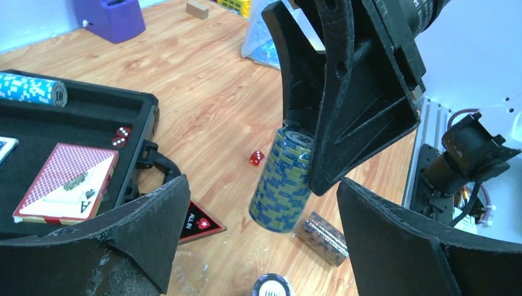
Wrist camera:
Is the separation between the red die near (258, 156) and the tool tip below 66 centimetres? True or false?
True.
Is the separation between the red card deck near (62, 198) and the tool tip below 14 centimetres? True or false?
False.
